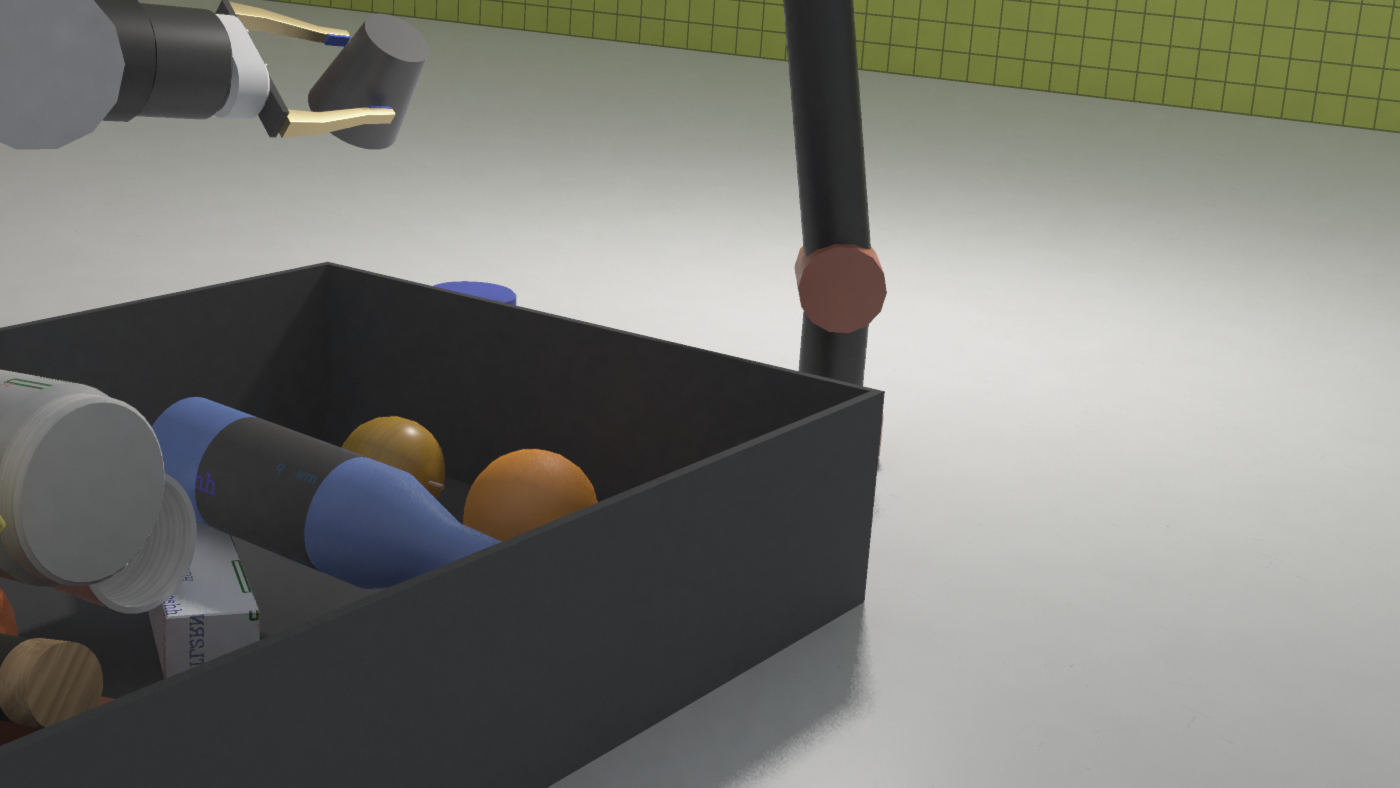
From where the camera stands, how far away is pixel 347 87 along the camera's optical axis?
1415 millimetres

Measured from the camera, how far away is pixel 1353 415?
1.518 metres

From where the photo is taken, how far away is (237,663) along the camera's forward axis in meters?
0.671

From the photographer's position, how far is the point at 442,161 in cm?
233.0

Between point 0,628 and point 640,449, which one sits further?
point 640,449

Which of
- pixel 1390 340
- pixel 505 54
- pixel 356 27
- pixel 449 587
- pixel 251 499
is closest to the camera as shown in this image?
pixel 449 587

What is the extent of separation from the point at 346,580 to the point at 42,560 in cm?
19.5

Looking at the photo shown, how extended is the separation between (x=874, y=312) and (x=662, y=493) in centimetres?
42.5

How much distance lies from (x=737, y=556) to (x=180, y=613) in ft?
0.854

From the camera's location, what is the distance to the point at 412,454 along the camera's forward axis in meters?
1.108

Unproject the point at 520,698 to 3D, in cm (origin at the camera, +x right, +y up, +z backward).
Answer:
(-7.4, -12.6, -81.9)

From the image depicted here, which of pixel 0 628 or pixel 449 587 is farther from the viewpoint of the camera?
pixel 0 628

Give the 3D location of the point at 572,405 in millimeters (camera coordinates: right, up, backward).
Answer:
(-75, -7, -1159)

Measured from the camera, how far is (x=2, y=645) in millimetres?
674

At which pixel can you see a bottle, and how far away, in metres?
[308,497], 0.945 metres

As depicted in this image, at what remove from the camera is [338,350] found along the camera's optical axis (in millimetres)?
1255

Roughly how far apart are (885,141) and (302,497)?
6.141 ft

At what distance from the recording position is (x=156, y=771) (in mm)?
649
